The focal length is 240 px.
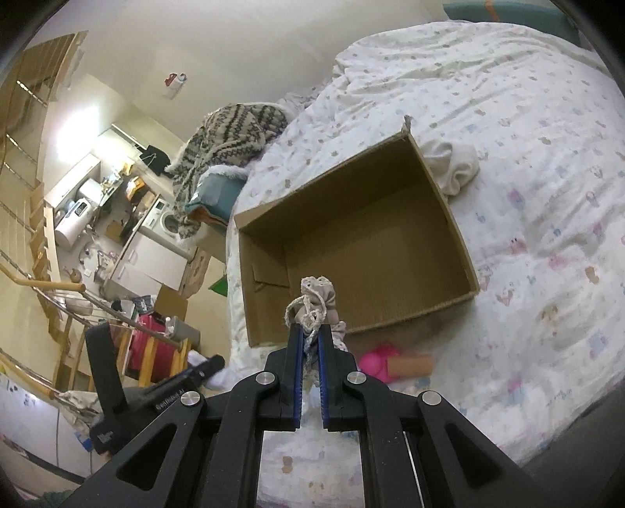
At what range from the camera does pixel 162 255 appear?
249.5 centimetres

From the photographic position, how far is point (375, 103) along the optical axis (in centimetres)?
64.1

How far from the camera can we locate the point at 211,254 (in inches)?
43.70

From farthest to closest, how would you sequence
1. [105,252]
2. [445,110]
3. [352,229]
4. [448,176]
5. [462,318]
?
[105,252] → [445,110] → [352,229] → [448,176] → [462,318]

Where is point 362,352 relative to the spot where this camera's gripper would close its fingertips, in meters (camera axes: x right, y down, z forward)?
(0.066, 0.069, 0.168)

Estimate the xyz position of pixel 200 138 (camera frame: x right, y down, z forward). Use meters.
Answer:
(-0.616, -0.743, 1.091)

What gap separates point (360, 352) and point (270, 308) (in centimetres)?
15.3

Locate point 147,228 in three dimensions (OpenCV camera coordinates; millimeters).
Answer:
(-1972, -514, 2394)

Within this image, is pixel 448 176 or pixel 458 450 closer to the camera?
pixel 458 450

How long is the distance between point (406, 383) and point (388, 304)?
4.23 inches

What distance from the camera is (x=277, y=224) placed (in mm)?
367

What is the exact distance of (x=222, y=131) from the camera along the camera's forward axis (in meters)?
0.834

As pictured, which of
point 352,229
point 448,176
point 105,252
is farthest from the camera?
point 105,252

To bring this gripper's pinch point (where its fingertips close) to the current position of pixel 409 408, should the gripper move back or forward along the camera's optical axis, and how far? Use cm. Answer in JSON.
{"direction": "back", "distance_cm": 6.2}

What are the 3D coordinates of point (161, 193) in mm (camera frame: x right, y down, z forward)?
(-2044, -1059, 2700)

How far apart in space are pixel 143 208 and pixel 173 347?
207.0 centimetres

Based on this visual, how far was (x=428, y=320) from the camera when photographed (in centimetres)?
26.2

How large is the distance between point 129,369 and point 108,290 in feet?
3.640

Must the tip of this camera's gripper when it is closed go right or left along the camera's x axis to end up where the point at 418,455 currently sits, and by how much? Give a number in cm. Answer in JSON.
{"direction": "right", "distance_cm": 3.2}

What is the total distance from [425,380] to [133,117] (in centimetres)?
407.8

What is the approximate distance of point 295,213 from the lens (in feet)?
1.139

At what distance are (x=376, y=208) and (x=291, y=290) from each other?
0.197 meters

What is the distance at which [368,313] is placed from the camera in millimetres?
320

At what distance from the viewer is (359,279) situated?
0.341m

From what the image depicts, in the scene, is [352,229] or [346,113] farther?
[346,113]

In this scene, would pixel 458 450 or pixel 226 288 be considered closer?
pixel 458 450

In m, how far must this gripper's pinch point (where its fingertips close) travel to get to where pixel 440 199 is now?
0.179
